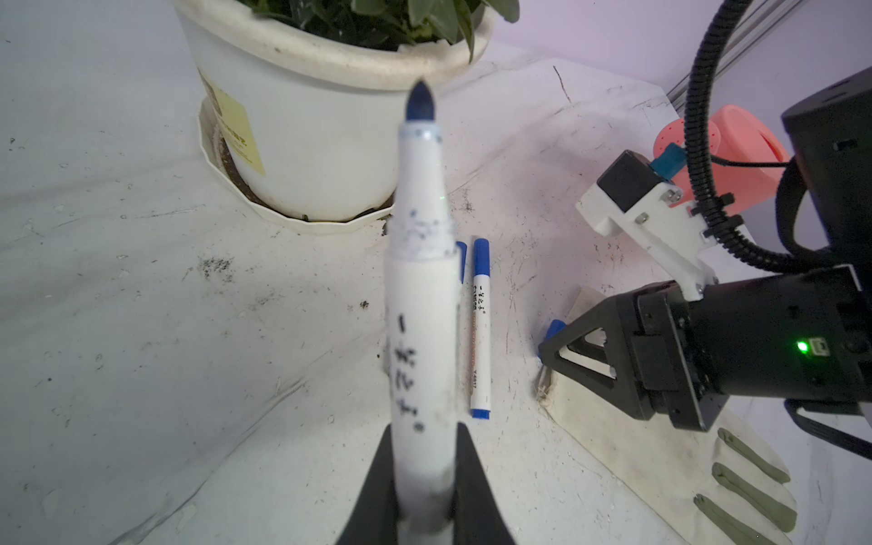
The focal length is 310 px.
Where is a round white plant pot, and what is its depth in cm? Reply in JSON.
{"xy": [307, 95], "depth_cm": 12.9}
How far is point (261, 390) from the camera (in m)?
0.18
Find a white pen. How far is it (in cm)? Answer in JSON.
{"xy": [422, 284], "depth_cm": 5.0}
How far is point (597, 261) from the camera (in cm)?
32.9
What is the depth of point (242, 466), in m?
0.17
